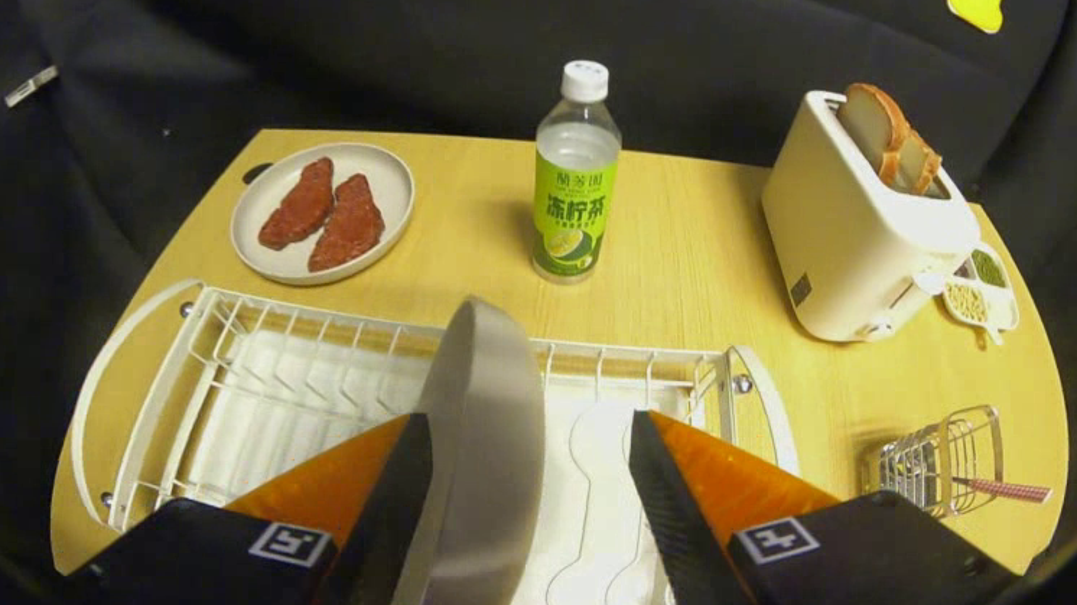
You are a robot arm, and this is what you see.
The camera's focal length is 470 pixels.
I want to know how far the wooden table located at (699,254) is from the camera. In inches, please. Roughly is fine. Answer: around 17 inches
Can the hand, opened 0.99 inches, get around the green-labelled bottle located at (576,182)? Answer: no
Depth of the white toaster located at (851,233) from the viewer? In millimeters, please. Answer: around 304 millimeters
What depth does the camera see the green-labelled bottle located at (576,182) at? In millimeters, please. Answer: around 318 millimeters
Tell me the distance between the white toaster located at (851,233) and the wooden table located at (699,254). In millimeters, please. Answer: around 153 millimeters
